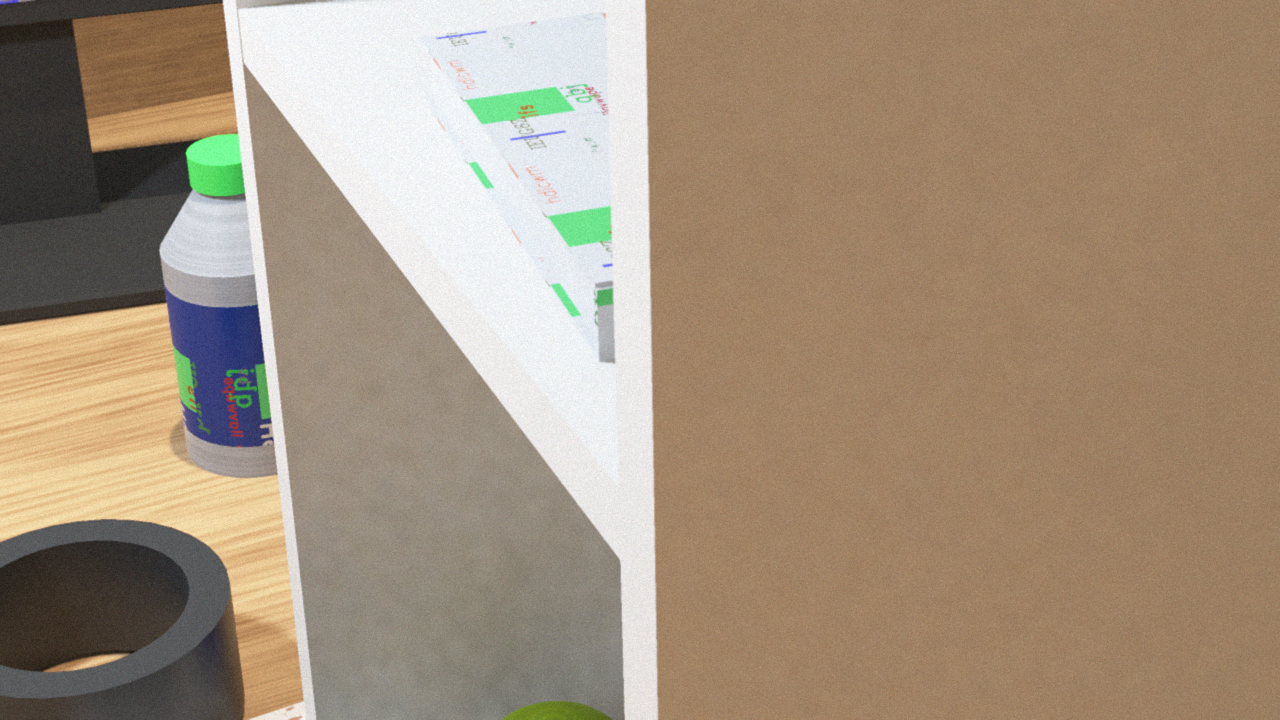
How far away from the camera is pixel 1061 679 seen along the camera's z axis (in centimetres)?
41.5

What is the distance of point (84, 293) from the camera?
103.8 centimetres

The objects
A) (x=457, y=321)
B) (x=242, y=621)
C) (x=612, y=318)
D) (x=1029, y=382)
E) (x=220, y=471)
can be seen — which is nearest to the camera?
(x=1029, y=382)

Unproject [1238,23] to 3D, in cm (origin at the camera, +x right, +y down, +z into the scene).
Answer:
(9.7, -5.5, 36.1)

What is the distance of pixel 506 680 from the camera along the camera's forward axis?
71.4 cm

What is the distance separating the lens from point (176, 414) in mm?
959

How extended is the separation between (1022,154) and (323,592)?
366 millimetres

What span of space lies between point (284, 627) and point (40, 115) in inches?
14.79

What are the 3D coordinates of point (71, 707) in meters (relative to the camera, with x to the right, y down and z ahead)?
(-0.182, 0.111, 0.710)

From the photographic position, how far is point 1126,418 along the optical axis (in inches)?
15.39

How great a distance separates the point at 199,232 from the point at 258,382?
6.6 centimetres

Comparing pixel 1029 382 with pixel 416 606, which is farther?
pixel 416 606

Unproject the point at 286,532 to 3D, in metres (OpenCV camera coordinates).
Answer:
(-0.107, 0.052, 0.669)

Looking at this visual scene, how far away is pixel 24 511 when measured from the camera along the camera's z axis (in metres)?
0.89

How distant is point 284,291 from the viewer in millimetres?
619

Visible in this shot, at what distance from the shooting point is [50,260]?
3.507 feet

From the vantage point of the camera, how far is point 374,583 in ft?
2.22

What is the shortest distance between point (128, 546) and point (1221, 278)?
495 millimetres

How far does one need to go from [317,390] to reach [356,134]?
149 mm

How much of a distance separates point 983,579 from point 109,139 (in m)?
0.91

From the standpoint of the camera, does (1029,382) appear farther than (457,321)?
No

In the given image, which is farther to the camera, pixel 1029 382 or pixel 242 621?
pixel 242 621

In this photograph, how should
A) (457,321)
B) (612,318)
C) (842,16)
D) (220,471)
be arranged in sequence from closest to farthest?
(842,16) < (612,318) < (457,321) < (220,471)
